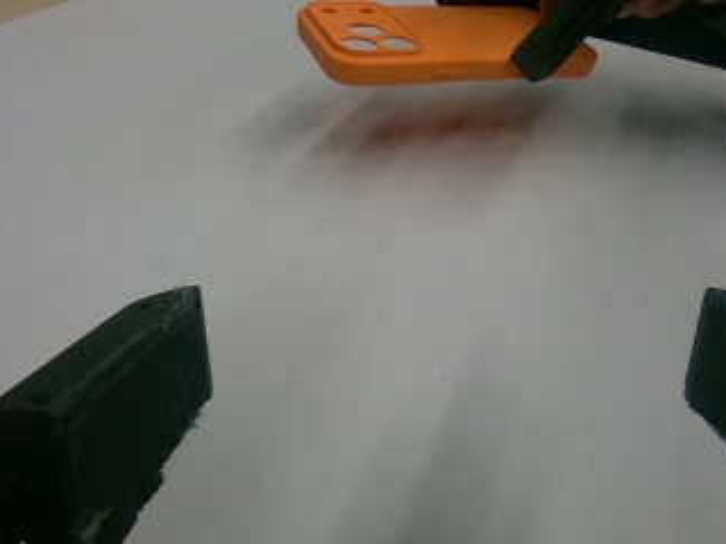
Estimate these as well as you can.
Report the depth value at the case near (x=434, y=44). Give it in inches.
9.2
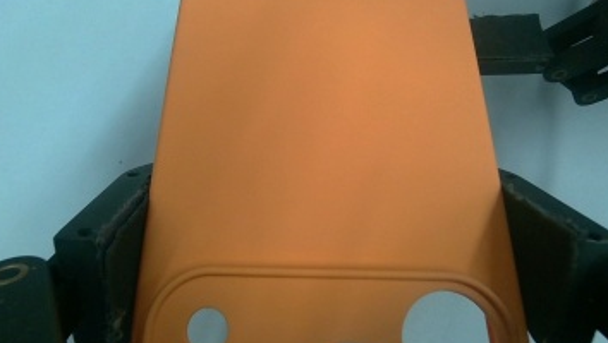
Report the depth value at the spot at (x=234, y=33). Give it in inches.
3.3
